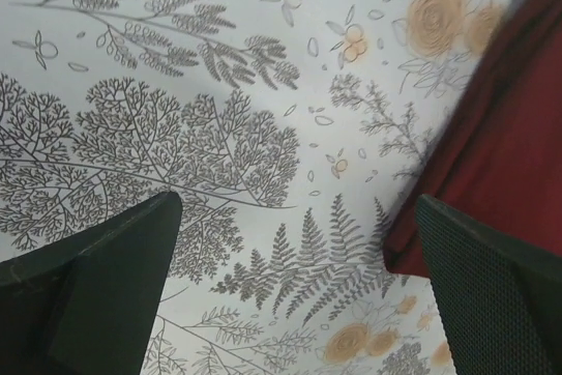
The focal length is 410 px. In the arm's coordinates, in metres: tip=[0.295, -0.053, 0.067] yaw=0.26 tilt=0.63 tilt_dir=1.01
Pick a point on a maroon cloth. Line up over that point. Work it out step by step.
Maroon cloth: pixel (535, 156)
Where the gripper would land: (241, 145)
Offset right in the image ≈ 0.198 m
Offset up in the image ≈ -0.040 m
Image right, in the arm's axes = (cos(yaw), sin(yaw)) = (cos(0.26), sin(0.26)) = (0.966, 0.257)
Image up, in the arm's axes = (-sin(yaw), cos(yaw)) = (-0.257, 0.966)
Move = offset right × image right + offset up × image up = 0.198 × (0.966, 0.257) + (-0.040) × (-0.257, 0.966) = (0.202, 0.012) m
Goal = tip + move = (0.295, -0.053) + (0.202, 0.012) = (0.497, -0.041) m
Distance to move = √(0.202² + 0.012²) = 0.202 m
Lined up before moving (within 0.02 m)? 0.202 ≥ 0.02, so no
